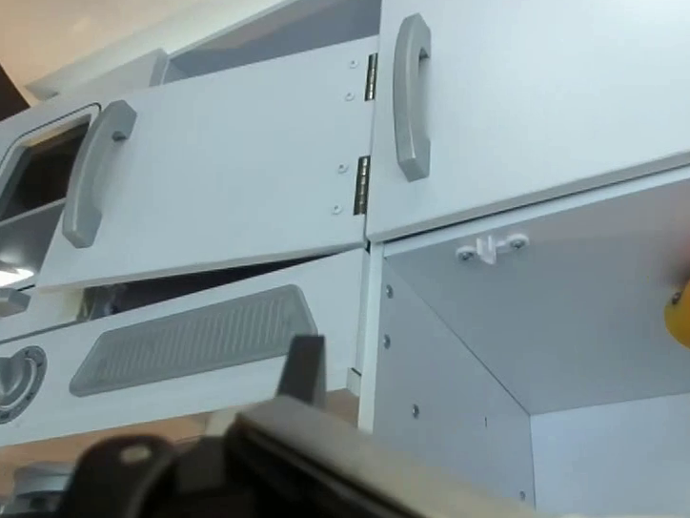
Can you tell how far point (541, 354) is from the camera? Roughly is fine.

20 inches.

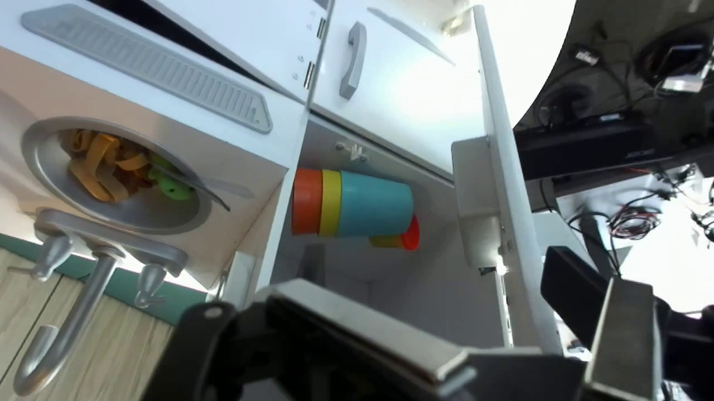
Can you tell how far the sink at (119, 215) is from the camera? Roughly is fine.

17 inches.

